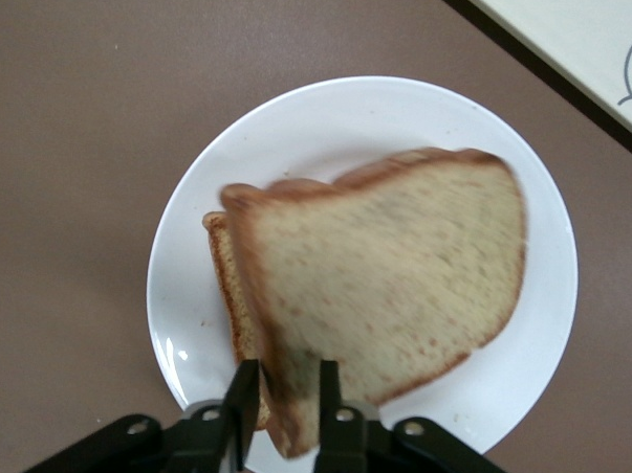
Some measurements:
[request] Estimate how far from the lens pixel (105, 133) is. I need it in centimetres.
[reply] 21.6 cm
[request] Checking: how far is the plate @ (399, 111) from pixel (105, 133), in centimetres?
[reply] 15.5 cm
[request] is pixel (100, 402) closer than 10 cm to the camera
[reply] Nope
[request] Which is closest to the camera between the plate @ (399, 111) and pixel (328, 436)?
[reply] Pixel (328, 436)
